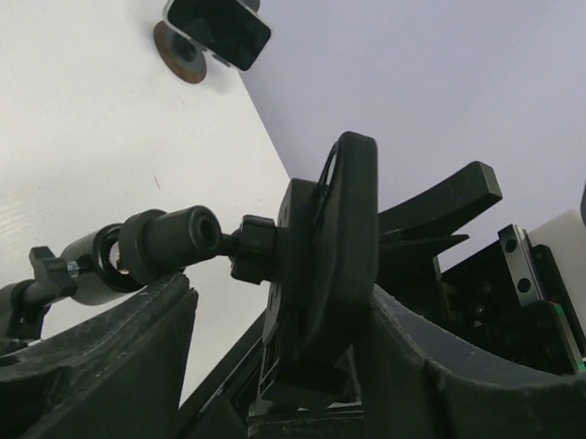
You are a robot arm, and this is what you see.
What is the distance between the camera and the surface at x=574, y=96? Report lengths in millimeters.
611 mm

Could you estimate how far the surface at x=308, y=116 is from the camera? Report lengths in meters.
0.76 m

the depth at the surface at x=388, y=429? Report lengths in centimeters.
9 cm

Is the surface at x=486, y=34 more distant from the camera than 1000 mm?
Nope

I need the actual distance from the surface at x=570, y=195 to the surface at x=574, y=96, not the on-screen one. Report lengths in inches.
6 in

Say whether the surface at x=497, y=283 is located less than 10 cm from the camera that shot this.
Nope

